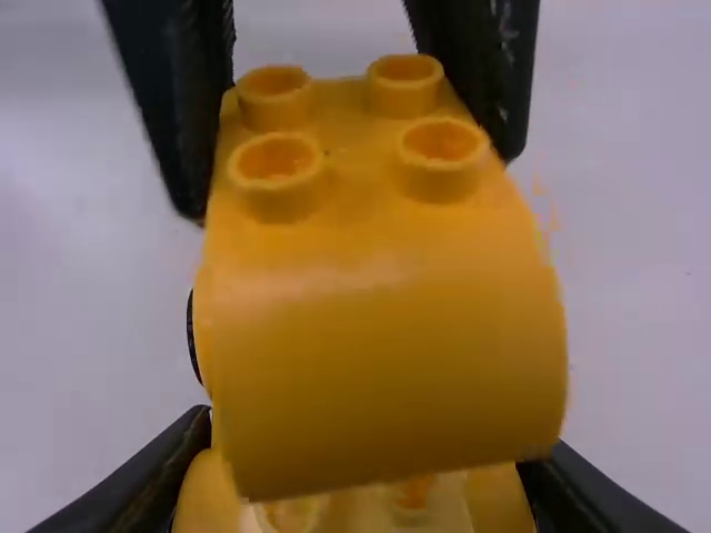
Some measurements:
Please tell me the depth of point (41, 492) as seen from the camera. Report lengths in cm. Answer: About 9.9 centimetres.
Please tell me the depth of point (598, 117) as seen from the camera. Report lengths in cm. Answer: About 19.6 centimetres.
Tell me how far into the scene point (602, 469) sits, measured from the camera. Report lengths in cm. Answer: About 10.0 centimetres.
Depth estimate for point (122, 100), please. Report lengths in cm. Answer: About 21.2 centimetres.
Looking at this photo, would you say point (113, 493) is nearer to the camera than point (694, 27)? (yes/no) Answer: Yes.
